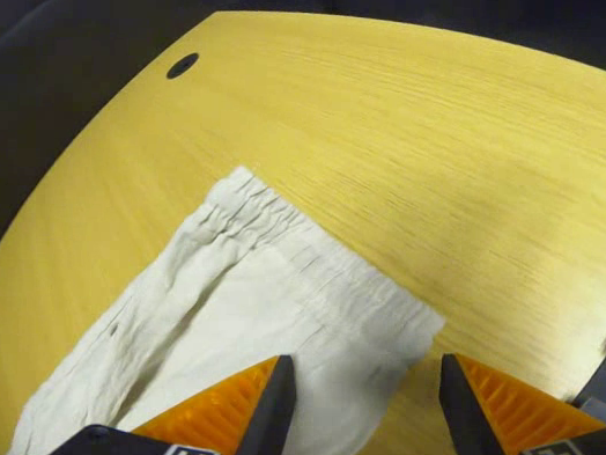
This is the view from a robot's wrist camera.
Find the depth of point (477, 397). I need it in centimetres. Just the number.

9.8

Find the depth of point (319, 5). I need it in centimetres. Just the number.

54.6

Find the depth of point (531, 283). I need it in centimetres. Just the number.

14.9

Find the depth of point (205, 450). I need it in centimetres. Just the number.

7.5

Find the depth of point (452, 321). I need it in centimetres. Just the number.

15.8

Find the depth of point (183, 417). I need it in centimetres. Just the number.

9.9

